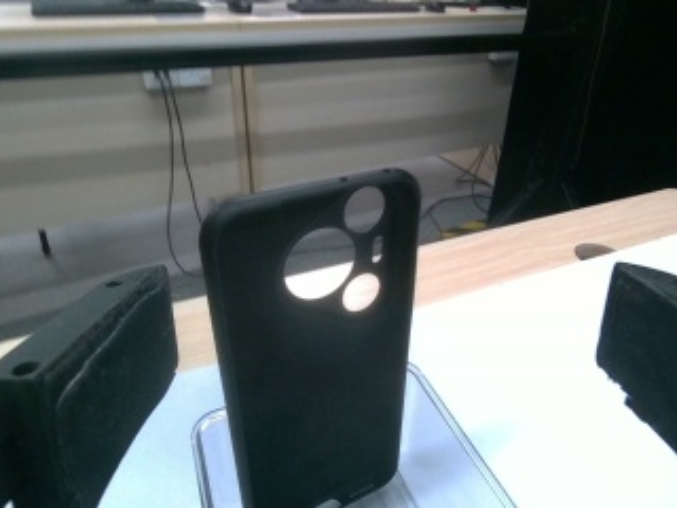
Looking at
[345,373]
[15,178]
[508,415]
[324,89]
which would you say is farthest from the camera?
[324,89]

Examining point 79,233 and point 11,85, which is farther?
point 79,233

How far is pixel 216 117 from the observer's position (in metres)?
1.319

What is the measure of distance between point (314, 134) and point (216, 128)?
319 mm

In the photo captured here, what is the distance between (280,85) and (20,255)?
3.717 feet

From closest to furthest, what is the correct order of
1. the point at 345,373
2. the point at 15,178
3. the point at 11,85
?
the point at 345,373, the point at 11,85, the point at 15,178

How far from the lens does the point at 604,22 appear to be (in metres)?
1.222

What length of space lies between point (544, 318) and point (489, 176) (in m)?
1.914

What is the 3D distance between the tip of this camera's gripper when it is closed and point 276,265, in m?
0.047

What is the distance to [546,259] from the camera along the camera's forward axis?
1.507 ft

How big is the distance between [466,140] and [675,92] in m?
0.745

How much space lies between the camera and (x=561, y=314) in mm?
356

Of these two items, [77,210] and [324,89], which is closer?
[77,210]

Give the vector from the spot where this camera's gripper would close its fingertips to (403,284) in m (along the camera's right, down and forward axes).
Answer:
(0.015, 0.005, 0.067)

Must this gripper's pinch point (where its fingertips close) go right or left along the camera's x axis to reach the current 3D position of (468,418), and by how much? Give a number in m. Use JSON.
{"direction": "right", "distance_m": 0.068}

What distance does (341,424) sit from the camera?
201 mm

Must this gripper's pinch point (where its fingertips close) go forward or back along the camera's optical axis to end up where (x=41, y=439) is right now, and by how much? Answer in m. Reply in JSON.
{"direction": "back", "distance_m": 0.055}

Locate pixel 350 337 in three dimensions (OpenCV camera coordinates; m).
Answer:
(0.005, 0.033, 0.180)

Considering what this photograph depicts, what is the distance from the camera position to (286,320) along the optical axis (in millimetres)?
161

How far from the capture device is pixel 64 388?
0.061 m

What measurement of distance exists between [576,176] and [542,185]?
10.8 cm

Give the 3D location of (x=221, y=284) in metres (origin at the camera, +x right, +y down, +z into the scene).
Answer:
(-0.036, 0.009, 0.141)

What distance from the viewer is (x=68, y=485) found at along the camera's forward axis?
0.199ft

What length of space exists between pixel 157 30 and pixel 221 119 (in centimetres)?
29.5

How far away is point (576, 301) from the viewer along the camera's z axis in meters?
0.370

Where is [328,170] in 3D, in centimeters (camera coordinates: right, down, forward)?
(-3.3, -29.0, 159.9)

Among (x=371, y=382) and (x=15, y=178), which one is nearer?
(x=371, y=382)
